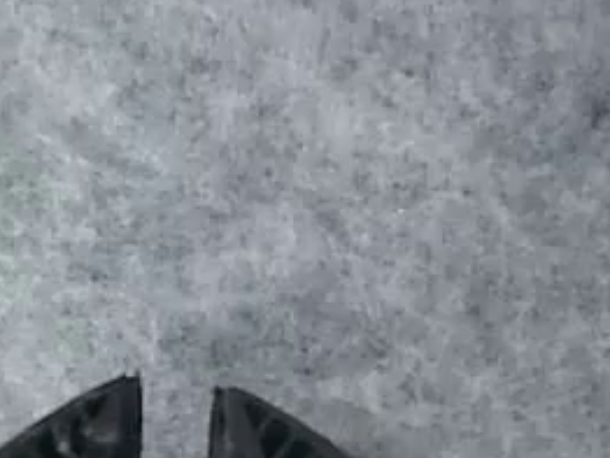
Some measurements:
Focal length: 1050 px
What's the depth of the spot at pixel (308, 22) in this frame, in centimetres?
~14.9 centimetres
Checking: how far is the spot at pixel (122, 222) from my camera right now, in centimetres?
~14.2 centimetres
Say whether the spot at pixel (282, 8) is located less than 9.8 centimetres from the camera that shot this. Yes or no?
No
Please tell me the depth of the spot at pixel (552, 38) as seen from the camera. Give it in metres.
~0.155 metres
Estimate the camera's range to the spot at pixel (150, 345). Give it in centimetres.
~14.1 centimetres
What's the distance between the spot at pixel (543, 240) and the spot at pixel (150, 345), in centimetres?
~5.8 centimetres
